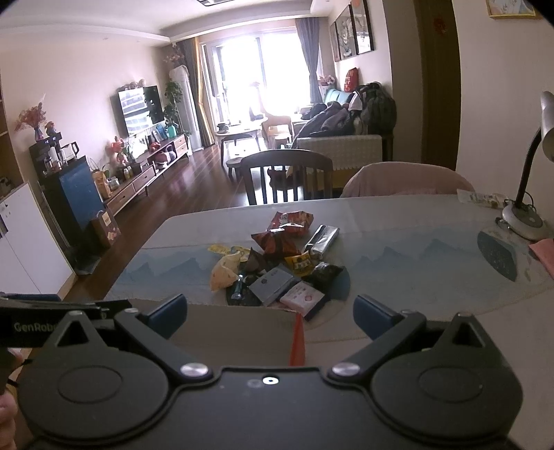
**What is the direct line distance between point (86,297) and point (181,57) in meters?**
4.39

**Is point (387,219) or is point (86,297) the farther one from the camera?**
point (86,297)

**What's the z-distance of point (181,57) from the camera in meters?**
3.77

